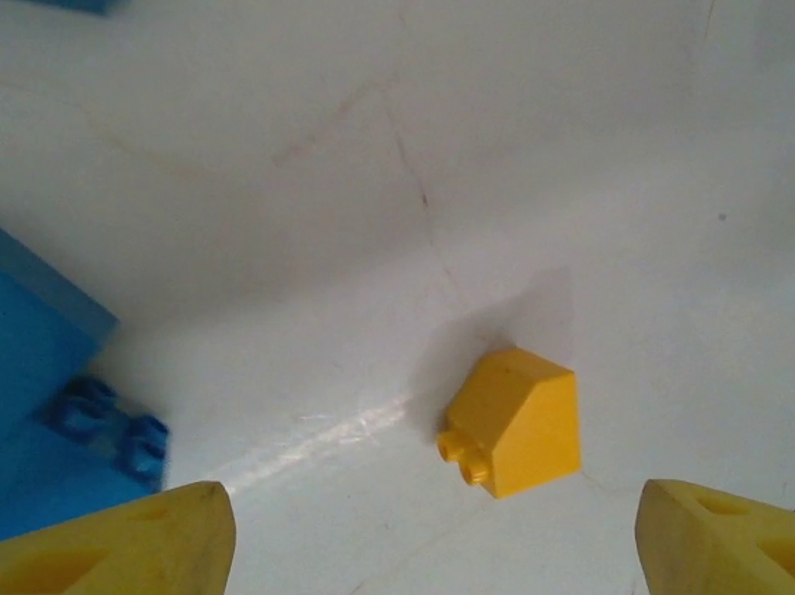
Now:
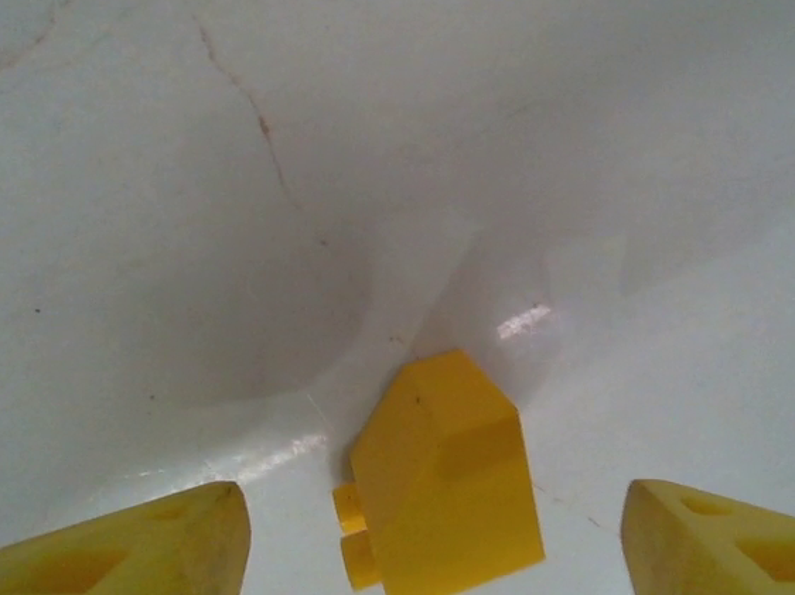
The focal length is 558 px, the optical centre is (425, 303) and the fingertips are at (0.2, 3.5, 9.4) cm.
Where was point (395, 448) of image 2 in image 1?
[493, 400]
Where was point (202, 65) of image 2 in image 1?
[396, 161]
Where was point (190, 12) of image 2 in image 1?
[395, 131]
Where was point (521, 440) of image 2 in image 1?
[574, 391]
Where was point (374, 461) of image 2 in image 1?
[474, 410]
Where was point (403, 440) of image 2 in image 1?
[499, 395]
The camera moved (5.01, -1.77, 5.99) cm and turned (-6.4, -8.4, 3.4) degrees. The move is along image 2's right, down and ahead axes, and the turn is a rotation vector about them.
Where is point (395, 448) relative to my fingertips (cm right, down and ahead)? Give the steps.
Same point in image 1: (493, 400)
Lens distortion: small
Corrected for the turn = (493, 400) rotated by (6.4, 8.4, -3.4) degrees = (581, 332)
Disparity in x = 581 - 395 = 186 px
Pixels from centre = 581 - 425 = 156 px
Depth = (focal length * move right - pixels from centre * move ahead) / disparity = (558 * 5.01 - 156 * 5.99) / 186 = (2795.58 - 934.44) / 186 = 1861.14 / 186 = 10.0 cm
Right of the camera = (x - centre x) * depth / focal length = (395 - 425) * 10.0 / 558 = -0.5 cm
Down from the camera = (y - centre y) * depth / focal length = (448 - 303) * 10.0 / 558 = 2.6 cm
From the fingertips = (right, down, depth) - fingertips = (-0.5, 2.6, 10.0) - (0.2, 3.5, 9.4) = (-0.7, -0.9, 0.6) cm
If I closed now, would that point be between the fingertips? maybe
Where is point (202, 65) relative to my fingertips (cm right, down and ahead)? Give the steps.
Same point in image 1: (396, 161)
Lens distortion: small
Corrected for the turn = (396, 161) rotated by (6.4, 8.4, -3.4) degrees = (468, 92)
Disparity in x = 468 - 202 = 266 px
Pixels from centre = 468 - 425 = 43 px
Depth = (focal length * move right - pixels from centre * move ahead) / disparity = (558 * 5.01 - 43 * 5.99) / 266 = (2795.58 - 257.57) / 266 = 2538.01 / 266 = 9.5 cm
Right of the camera = (x - centre x) * depth / focal length = (202 - 425) * 9.5 / 558 = -3.8 cm
Down from the camera = (y - centre y) * depth / focal length = (65 - 303) * 9.5 / 558 = -4.1 cm
From the fingertips = (right, down, depth) - fingertips = (-3.8, -4.1, 9.5) - (0.2, 3.5, 9.4) = (-4.0, -7.6, 0.1) cm
If I closed now, would that point be between the fingertips? no
